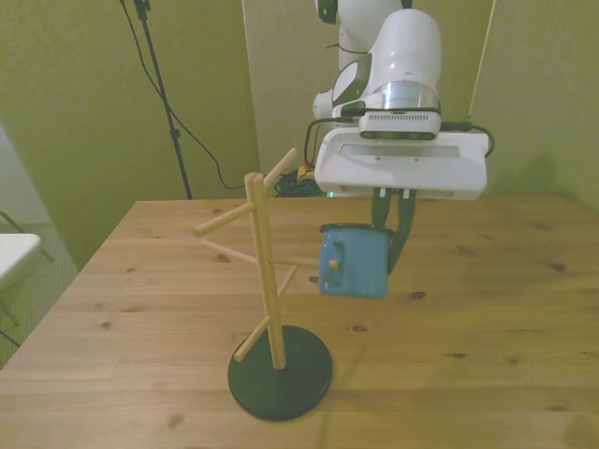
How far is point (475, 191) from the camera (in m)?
0.416
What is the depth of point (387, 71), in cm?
46.1
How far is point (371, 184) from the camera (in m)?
0.445
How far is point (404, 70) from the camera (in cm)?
44.9
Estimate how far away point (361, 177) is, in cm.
44.6
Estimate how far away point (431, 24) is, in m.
0.472
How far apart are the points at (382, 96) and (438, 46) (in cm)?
11.1
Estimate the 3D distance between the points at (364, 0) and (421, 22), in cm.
20.0
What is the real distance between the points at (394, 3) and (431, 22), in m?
0.185
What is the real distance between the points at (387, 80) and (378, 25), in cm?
24.7
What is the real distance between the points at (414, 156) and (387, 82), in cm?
9.9
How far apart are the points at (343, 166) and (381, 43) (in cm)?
17.5
